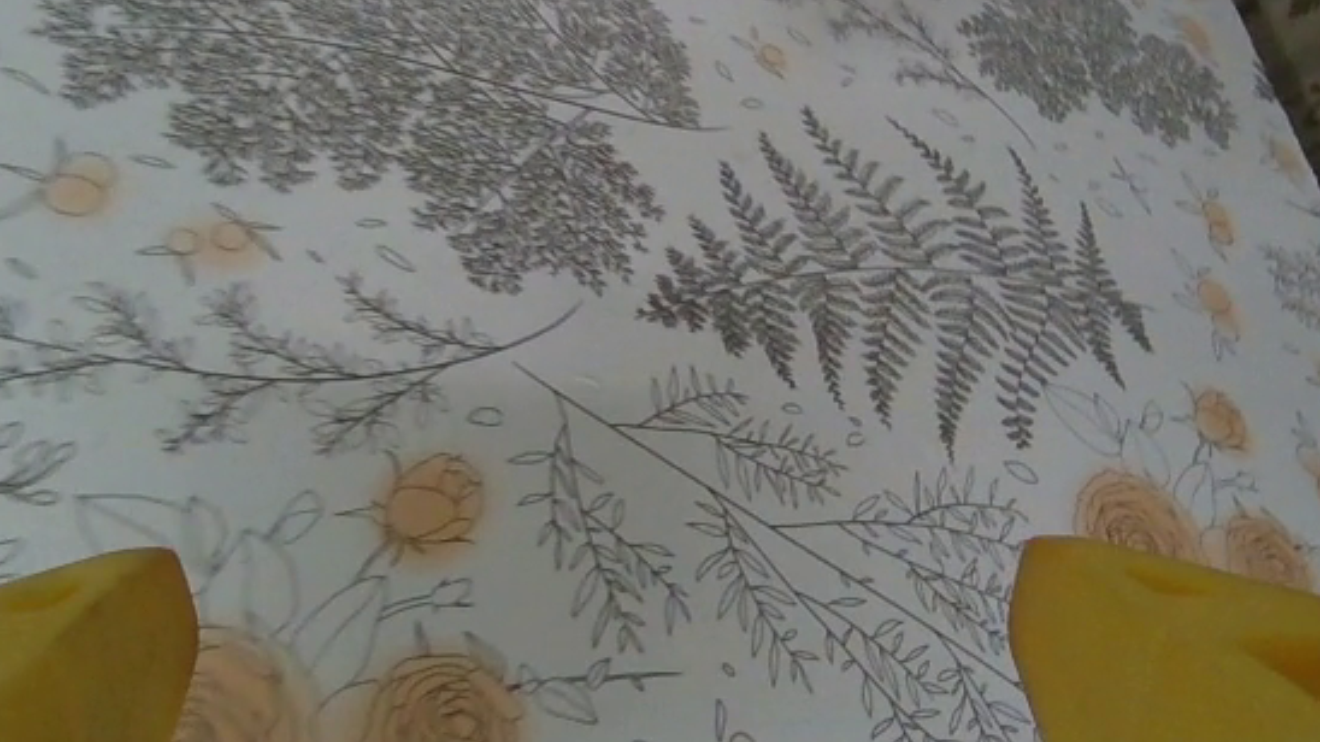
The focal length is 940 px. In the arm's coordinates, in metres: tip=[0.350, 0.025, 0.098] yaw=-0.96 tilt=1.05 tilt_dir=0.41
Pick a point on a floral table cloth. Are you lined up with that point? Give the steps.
Floral table cloth: at (581, 169)
Going straight down, the gripper lands at: (441, 703)
Offset right in the picture ≈ 0.025 m
Offset up in the picture ≈ 0.118 m
Picture right, in the arm's axes = (cos(yaw), sin(yaw)) = (cos(-0.96), sin(-0.96)) = (0.574, -0.819)
Picture up, in the arm's axes = (-sin(yaw), cos(yaw)) = (0.819, 0.574)
Move = offset right · picture right + offset up · picture up = 0.025 · (0.574, -0.819) + 0.118 · (0.819, 0.574) = (0.111, 0.047) m
Target = tip + move = (0.350, 0.025) + (0.111, 0.047) = (0.461, 0.072) m
Distance to move = √(0.111² + 0.047²) = 0.121 m
Lined up (within 0.02 m)? 0.121 ≥ 0.02, so no
